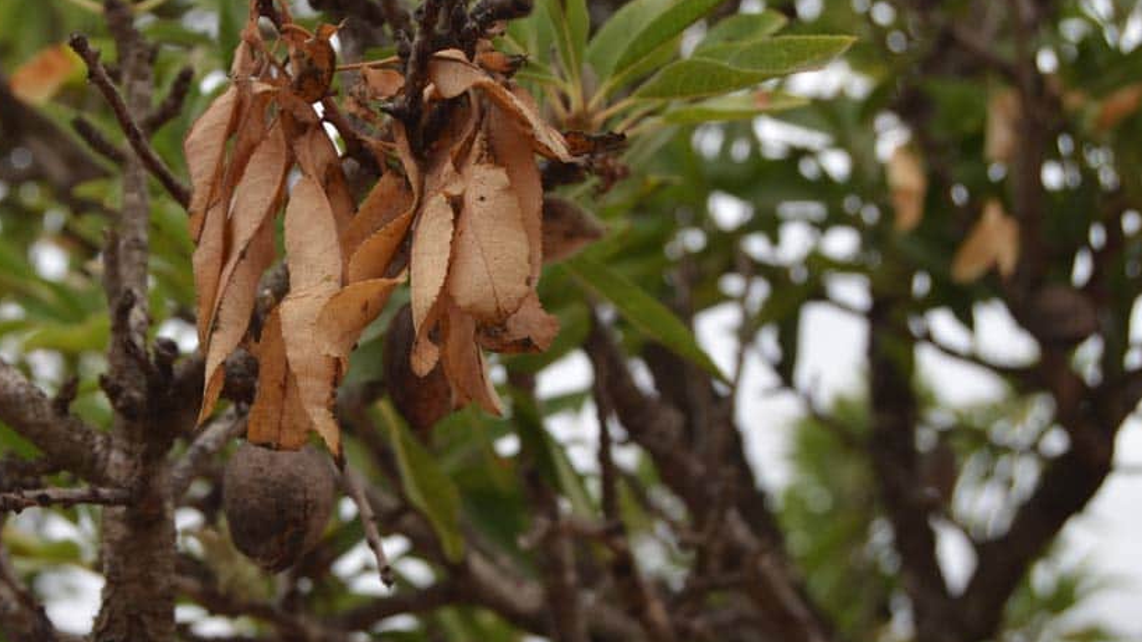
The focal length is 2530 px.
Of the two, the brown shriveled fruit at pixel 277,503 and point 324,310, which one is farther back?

the brown shriveled fruit at pixel 277,503

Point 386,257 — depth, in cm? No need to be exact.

49 cm

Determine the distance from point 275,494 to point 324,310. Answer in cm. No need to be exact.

9 cm

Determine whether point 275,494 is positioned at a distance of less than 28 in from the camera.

yep

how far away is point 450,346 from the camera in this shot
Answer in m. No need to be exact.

0.49 m

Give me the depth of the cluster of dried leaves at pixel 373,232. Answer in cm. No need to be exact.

50 cm

